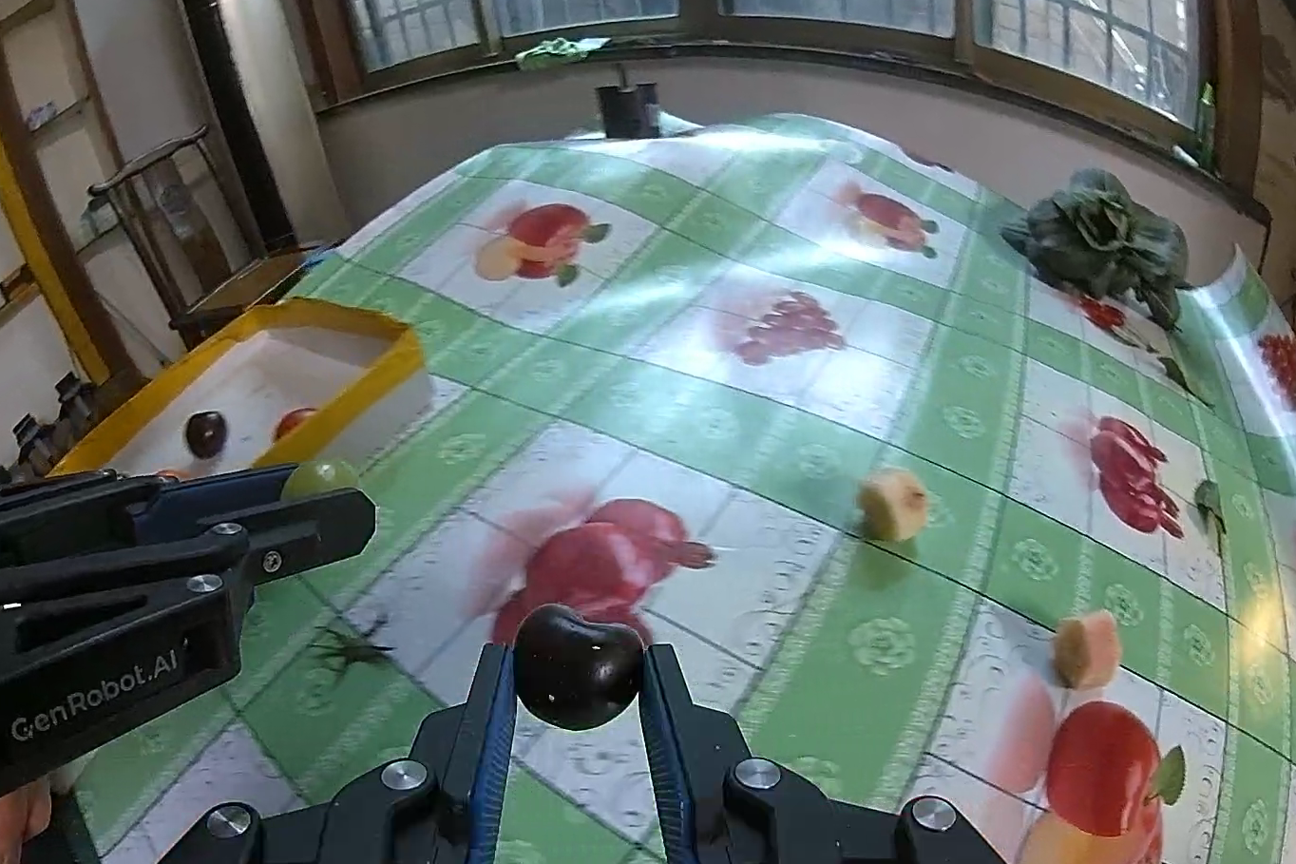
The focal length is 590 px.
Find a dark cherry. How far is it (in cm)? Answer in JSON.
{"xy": [579, 677], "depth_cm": 11.0}
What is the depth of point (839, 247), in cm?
36.7
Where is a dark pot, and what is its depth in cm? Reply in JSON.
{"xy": [625, 105], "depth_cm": 46.1}
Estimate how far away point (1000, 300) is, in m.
0.31
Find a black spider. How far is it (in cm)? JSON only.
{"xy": [352, 651], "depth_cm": 20.7}
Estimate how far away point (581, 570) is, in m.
0.22
